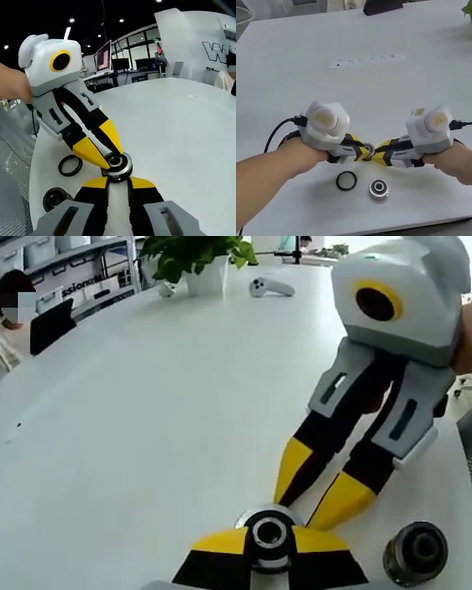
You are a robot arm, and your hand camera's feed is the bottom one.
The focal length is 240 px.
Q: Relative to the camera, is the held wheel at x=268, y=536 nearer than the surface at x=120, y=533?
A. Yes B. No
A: A
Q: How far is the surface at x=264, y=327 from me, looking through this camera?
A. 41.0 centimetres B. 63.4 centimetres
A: A
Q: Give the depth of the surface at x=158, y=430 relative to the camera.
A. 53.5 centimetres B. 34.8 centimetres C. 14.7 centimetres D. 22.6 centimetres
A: D
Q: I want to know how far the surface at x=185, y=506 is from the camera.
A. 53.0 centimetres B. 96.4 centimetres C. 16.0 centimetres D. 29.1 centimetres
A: C
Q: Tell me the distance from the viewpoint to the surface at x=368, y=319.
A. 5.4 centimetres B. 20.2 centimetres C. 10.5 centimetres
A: C
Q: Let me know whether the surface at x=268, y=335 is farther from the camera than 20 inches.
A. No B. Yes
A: A
